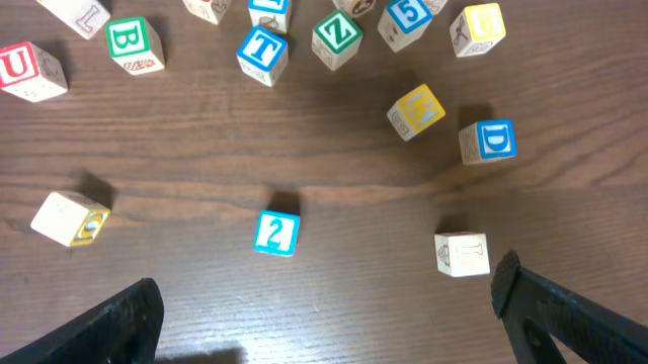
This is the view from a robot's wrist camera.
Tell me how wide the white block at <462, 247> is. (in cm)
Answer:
Just about 3.9 cm.
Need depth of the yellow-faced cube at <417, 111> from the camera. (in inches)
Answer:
10.2 in or so.
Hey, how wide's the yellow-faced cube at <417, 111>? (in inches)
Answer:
I'd say 1.6 in.
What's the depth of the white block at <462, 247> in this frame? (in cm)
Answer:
I'd say 25.1 cm.
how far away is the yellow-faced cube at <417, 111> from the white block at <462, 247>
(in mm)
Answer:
That's roughly 111 mm.
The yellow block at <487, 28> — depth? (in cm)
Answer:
About 27.2 cm.
